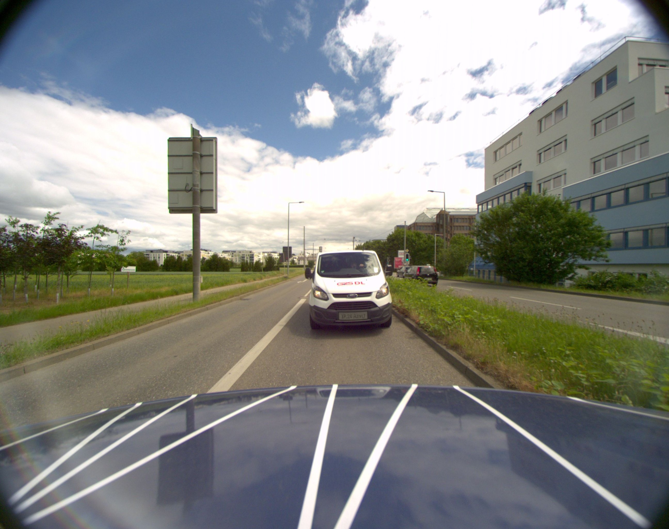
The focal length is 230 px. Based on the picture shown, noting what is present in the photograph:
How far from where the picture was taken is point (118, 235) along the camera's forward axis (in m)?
17.0

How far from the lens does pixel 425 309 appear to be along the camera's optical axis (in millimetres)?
6189

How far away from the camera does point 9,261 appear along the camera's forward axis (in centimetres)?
1496

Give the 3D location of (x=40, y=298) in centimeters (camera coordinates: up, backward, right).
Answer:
(-230, -1709, -2147)

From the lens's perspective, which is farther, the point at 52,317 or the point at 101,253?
the point at 101,253

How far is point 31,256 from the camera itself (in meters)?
14.5

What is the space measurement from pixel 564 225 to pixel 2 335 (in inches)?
990

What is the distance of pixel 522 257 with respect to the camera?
47.9ft

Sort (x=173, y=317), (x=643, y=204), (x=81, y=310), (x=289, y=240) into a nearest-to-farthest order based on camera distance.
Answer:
(x=173, y=317) → (x=81, y=310) → (x=643, y=204) → (x=289, y=240)

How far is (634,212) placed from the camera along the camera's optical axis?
18804 mm

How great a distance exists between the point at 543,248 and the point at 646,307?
546 centimetres

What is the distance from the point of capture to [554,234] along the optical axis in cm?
1280

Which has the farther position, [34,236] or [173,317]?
[34,236]

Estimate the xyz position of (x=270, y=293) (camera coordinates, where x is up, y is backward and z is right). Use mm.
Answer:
(-1624, -14589, -4062)

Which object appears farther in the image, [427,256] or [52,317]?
[427,256]

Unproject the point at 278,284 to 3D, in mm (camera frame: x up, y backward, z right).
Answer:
(-1436, -20190, -4886)

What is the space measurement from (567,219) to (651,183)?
12.9 metres

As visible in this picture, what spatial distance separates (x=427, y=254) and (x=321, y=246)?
97.2ft

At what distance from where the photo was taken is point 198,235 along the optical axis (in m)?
10.4

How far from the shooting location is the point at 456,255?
77.1ft

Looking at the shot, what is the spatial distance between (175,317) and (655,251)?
101ft

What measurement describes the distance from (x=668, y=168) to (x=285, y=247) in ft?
113

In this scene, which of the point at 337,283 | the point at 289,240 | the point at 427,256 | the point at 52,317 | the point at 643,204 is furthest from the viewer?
the point at 427,256
